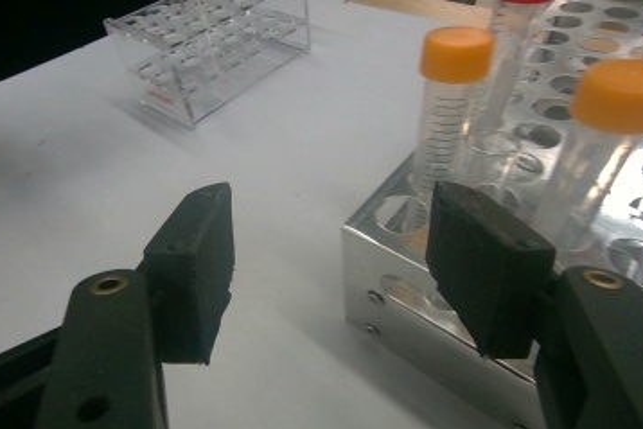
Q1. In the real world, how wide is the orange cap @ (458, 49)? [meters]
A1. 0.020 meters

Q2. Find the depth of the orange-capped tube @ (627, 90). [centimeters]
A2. 9.1 centimeters

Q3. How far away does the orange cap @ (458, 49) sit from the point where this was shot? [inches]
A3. 4.4 inches

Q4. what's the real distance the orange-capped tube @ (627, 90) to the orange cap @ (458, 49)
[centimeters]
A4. 4.2 centimeters

